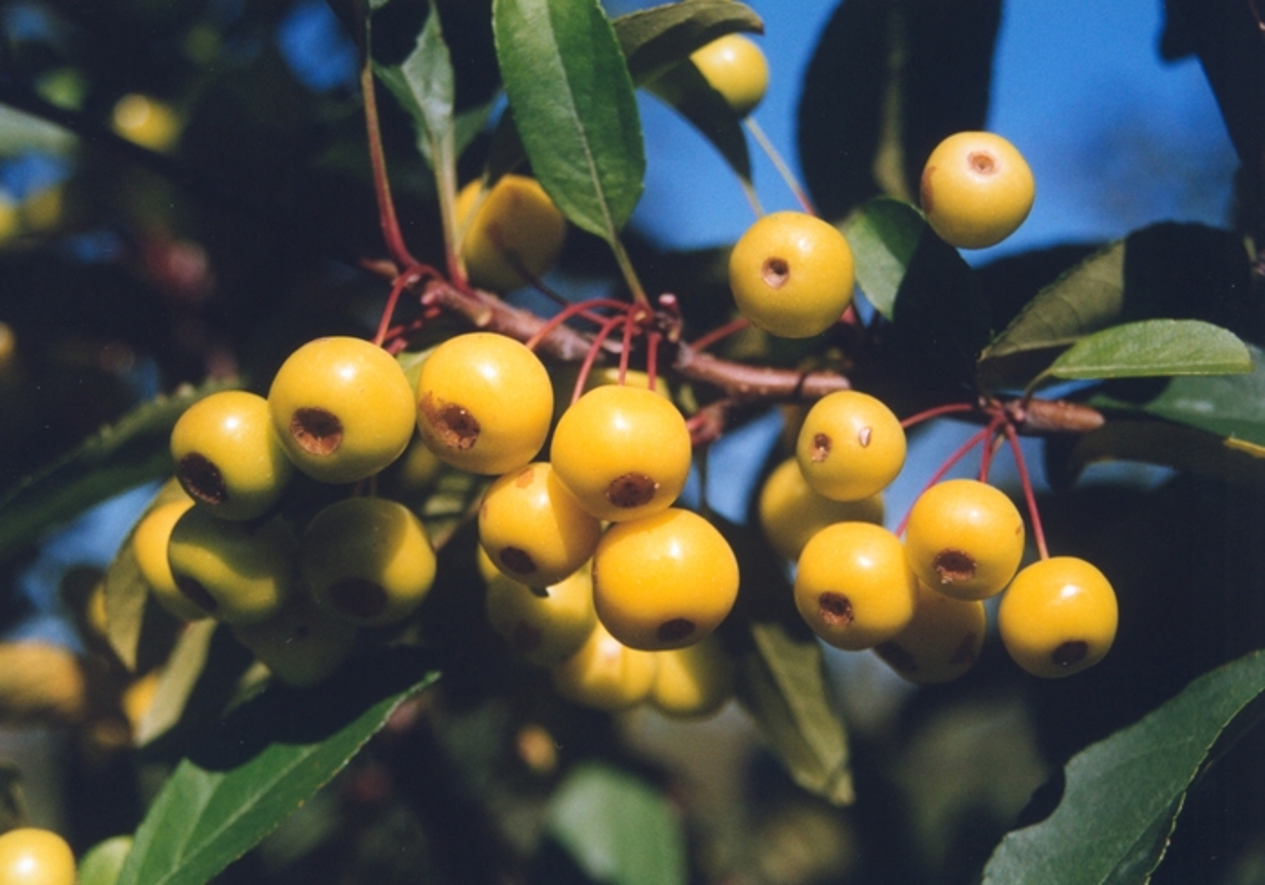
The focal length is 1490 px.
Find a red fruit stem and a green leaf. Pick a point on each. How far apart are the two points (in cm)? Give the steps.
Red fruit stem: pixel (1027, 490), depth: about 13.5 cm
Green leaf: pixel (1128, 297), depth: about 14.2 cm
Difference in the image plane: about 2.2 cm
Depth difference = 14.2 - 13.5 = 0.7 cm
Total distance = sqrt(difference in the image plane^2 + depth difference^2) = sqrt(2.2^2 + 0.7^2) = 2.3 cm
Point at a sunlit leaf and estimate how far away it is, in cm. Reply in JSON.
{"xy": [1155, 351], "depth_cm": 12.6}
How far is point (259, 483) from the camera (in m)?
0.13
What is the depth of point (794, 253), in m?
0.13
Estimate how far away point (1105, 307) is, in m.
0.14
